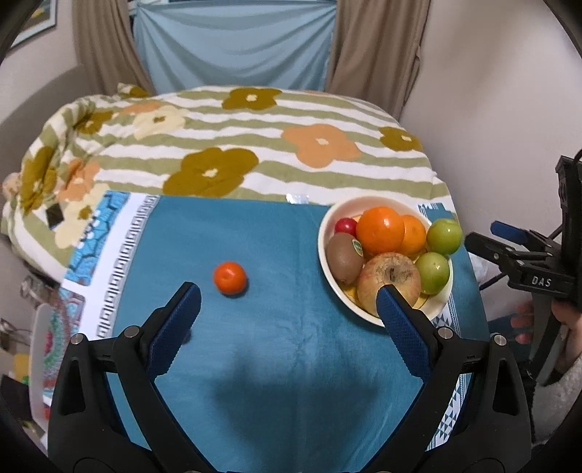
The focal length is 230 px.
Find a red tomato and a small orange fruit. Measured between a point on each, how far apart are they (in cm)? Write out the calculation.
Red tomato: at (229, 276), depth ≈ 22.6 cm
Small orange fruit: at (381, 225), depth ≈ 23.7 cm
Gap across the image ≈ 17.4 cm
Depth gap = 23.7 − 22.6 = 1.1 cm
Straight-line distance = √(gap across the image² + depth gap²) = √(17.4² + 1.1²) = 17.4 cm
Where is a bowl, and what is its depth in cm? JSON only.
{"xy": [350, 207], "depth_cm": 31.1}
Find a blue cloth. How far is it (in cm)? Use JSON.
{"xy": [275, 43], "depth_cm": 105.5}
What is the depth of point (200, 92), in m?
0.96
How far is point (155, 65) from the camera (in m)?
1.02
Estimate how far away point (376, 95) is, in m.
1.22
